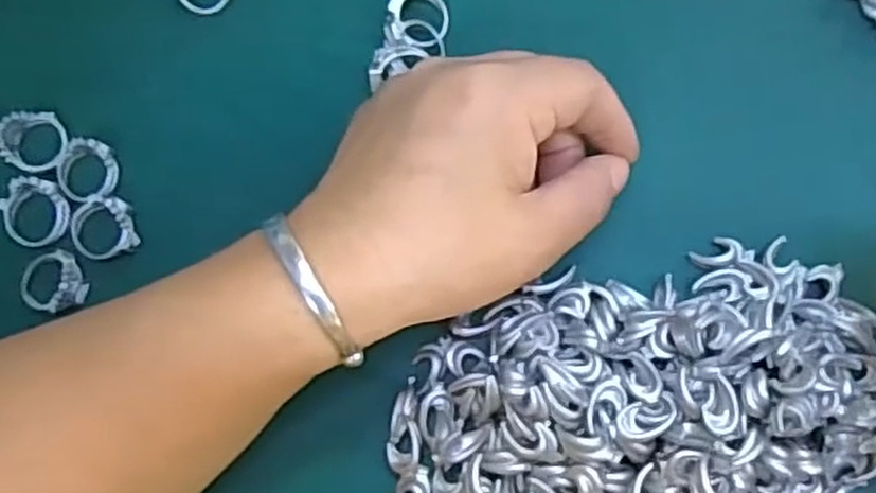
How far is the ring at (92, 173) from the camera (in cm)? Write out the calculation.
Edge pixels: (56, 168), (120, 168)
Actual size ~ 2.3 cm
Size in pixels = 120 - 56 = 64 px
Focal length ~ 840 px
Depth = focal length * actual size / size in pixels = 840 * 2.3 / 64 = 30.2 cm
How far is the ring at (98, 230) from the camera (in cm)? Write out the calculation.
Edge pixels: (68, 230), (137, 231)
Actual size ~ 2.4 cm
Size in pixels = sqrt((137 - 68)**2 + (231 - 230)**2) = 69 px
Depth = focal length * actual size / size in pixels = 840 * 2.4 / 69 = 29.2 cm
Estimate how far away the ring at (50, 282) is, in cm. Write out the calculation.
Edge pixels: (19, 285), (90, 285)
Actual size ~ 2.5 cm
Size in pixels = 90 - 19 = 71 px
Depth = focal length * actual size / size in pixels = 840 * 2.5 / 71 = 29.6 cm
